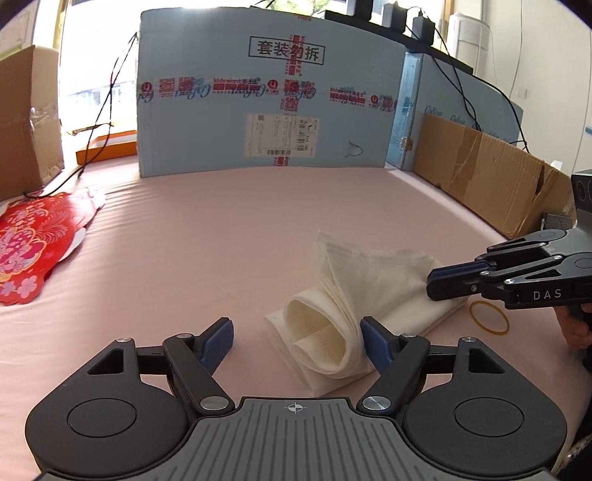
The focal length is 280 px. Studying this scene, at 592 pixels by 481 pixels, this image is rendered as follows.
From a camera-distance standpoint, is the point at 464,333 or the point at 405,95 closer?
the point at 464,333

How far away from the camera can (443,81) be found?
1.523 ft

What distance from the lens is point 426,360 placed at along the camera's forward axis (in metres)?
0.09

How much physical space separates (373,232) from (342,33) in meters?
0.36

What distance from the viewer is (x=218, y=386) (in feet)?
0.22

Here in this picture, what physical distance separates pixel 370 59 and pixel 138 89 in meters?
0.40

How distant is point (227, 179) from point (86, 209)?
0.21 meters

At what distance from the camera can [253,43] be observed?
0.33 meters

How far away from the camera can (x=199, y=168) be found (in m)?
0.42

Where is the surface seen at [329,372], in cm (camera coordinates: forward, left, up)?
(12.7, -1.6, -5.8)

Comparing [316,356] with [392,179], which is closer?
[316,356]

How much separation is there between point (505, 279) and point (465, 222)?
27.3 centimetres

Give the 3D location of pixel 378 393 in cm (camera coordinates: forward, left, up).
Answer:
(6.4, -2.2, -3.6)

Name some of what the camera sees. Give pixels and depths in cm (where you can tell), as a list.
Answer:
- pink table cover (207,252): 24.2 cm
- white folded cloth (355,307)
- big light blue box (270,100): 39.8 cm
- yellow rubber band (489,317)
- red paper cutout (26,252)

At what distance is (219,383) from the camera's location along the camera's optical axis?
5.47 inches

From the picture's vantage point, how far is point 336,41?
0.37 m

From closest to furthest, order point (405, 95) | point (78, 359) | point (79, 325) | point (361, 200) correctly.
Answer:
point (78, 359)
point (79, 325)
point (361, 200)
point (405, 95)

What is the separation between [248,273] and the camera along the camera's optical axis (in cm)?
22.5
